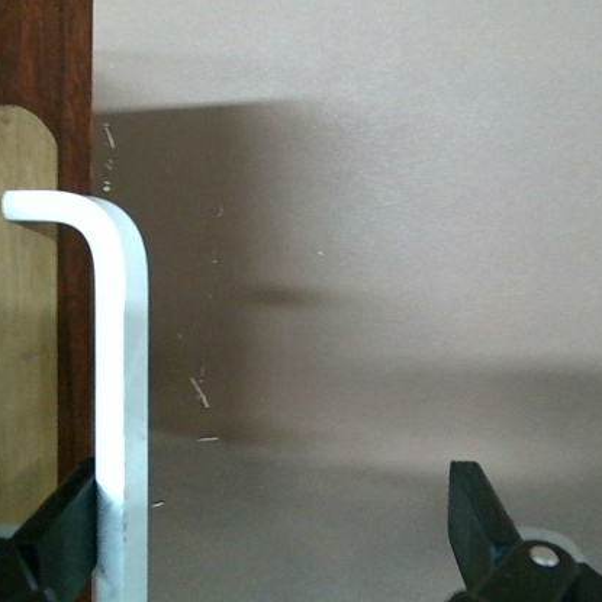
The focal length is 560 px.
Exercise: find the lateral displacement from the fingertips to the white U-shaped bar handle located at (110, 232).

3.8 centimetres to the left.

